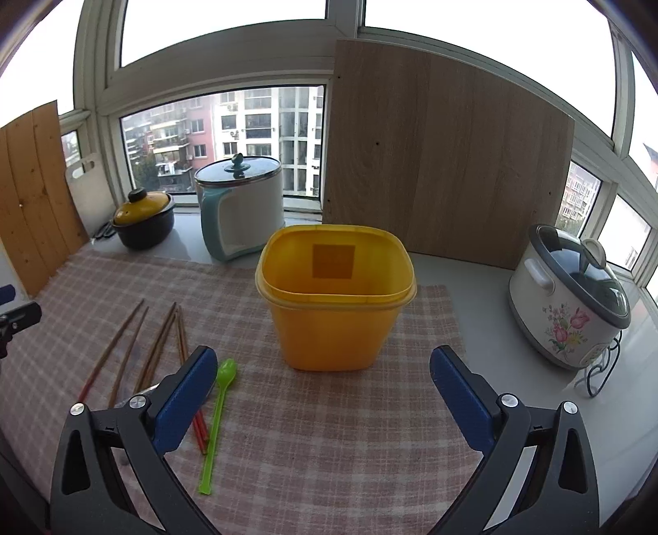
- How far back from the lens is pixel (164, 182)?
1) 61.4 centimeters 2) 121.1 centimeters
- 1)
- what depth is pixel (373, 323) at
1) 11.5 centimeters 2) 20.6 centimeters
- 2)
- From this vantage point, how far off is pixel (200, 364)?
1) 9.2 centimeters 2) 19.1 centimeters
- 1)
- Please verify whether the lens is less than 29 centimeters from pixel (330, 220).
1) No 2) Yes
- 1)
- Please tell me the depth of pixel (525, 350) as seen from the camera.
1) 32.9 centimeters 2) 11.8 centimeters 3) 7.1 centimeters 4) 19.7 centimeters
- 1)
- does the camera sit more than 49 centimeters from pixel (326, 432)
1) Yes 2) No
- 2)
